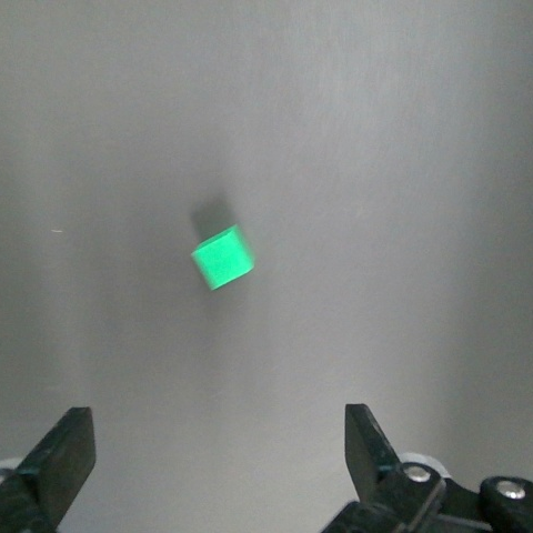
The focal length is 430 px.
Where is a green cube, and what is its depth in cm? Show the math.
Pixel: (223, 258)
Endpoints: (212, 236), (235, 278)
Span in pixels = √((235 - 212)² + (278 - 236)²) = 48 px
True span ≈ 3.9 cm
Depth = focal length · true span / span in pixels = 430 · 3.9 / 48 = 34.9 cm
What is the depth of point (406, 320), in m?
0.392
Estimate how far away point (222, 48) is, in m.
0.340
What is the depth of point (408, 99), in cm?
34.3
